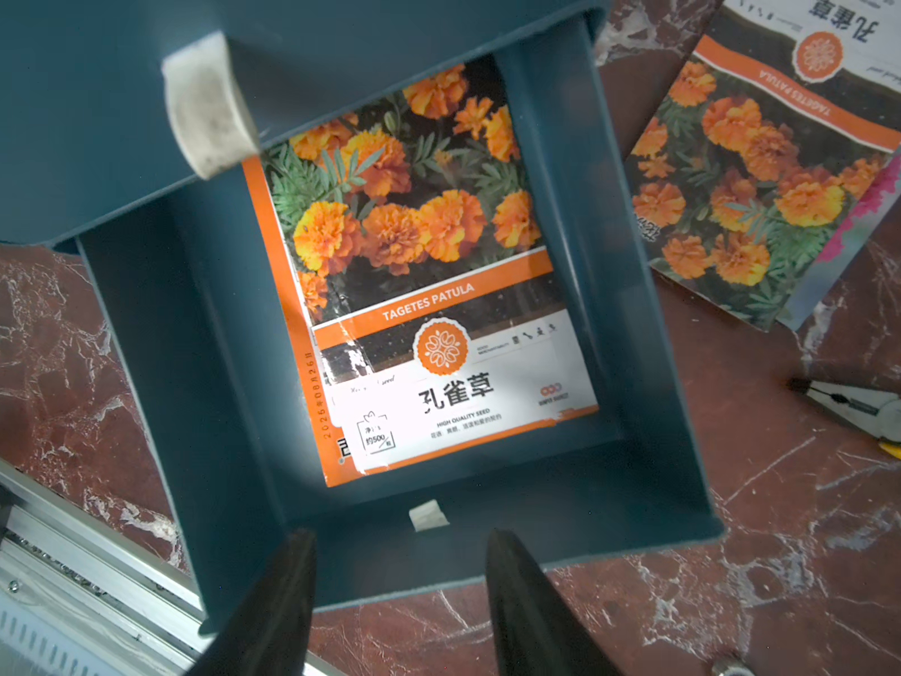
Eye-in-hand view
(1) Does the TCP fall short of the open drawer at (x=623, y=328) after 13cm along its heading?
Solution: No.
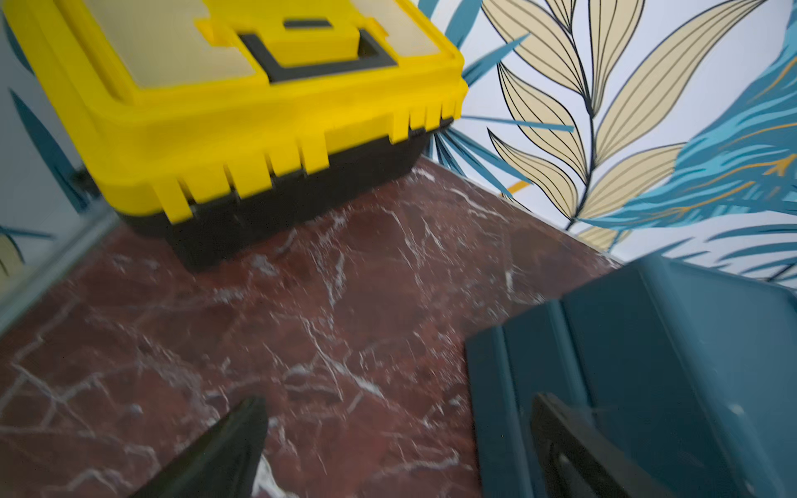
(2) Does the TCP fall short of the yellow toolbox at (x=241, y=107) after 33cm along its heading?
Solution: No.
